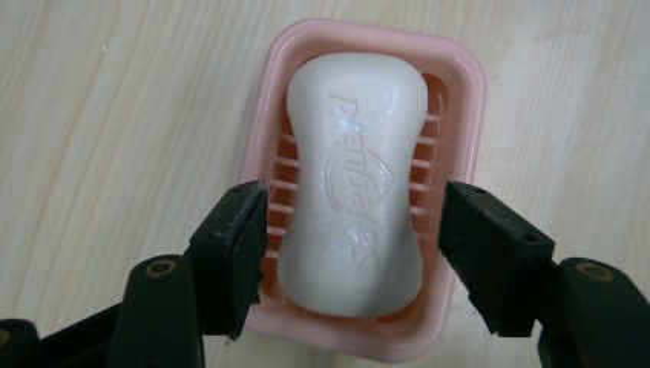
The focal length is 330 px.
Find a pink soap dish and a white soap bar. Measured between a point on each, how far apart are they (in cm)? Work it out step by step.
Pink soap dish: at (391, 339), depth ~ 11.9 cm
White soap bar: at (348, 256), depth ~ 10.7 cm
Difference in the image plane ~ 3.6 cm
Depth difference = 11.9 - 10.7 = 1.2 cm
Straight-line distance = sqrt(difference in the image plane**2 + depth difference**2) = sqrt(3.6**2 + 1.2**2) = 3.8 cm
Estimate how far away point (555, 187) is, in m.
0.150
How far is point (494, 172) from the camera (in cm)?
15.2
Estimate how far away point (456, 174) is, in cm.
12.4
